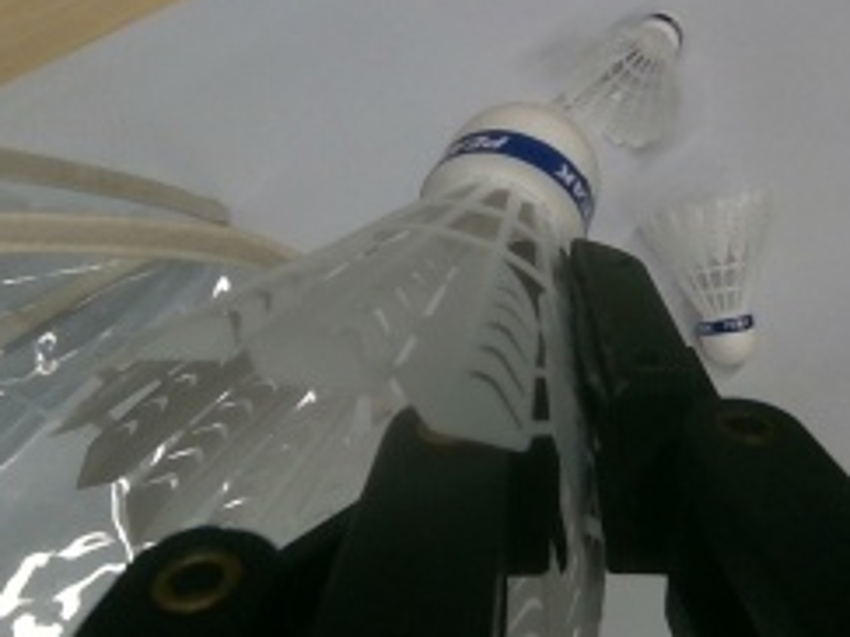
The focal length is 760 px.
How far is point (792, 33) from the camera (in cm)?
44.5
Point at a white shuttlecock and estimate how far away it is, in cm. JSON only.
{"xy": [620, 96], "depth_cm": 41.1}
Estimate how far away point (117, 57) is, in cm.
38.1
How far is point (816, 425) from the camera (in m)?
0.369
